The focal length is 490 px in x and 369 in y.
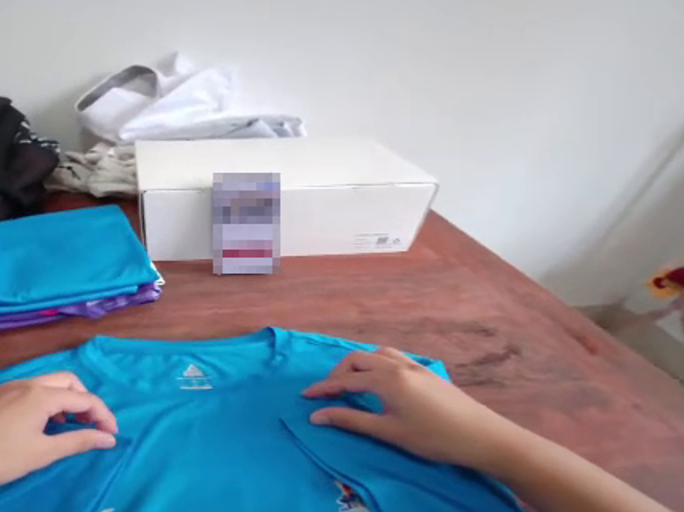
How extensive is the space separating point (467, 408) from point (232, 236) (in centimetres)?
31.2

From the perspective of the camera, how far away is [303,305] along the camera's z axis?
545mm

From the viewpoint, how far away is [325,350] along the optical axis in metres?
0.47

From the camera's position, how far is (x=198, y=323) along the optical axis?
1.559 ft

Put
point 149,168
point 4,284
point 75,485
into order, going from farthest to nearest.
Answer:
point 149,168
point 4,284
point 75,485

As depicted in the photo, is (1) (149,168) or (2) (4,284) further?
(1) (149,168)

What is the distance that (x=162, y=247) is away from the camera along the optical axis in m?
0.55

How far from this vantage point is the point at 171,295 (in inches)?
20.43

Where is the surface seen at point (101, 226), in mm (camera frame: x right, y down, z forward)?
(-256, -46, 497)

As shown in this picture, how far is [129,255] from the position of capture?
46.1cm

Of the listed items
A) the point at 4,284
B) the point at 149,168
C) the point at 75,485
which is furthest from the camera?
the point at 149,168

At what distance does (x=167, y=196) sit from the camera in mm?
516

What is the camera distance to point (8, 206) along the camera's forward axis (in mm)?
515

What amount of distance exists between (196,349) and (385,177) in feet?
1.15

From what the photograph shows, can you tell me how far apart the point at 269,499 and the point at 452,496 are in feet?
0.40

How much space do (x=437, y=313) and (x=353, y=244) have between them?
15.0 cm

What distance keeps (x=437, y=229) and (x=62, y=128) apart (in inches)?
28.49

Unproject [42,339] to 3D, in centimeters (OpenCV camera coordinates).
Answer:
(-27.8, 10.4, 40.9)

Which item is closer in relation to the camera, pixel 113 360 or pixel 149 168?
pixel 113 360

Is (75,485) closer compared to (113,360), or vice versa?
(75,485)

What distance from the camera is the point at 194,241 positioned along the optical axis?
0.54 metres

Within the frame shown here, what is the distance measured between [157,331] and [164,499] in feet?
0.67

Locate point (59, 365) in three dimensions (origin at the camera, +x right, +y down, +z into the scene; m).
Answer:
(-0.241, 0.126, 0.379)
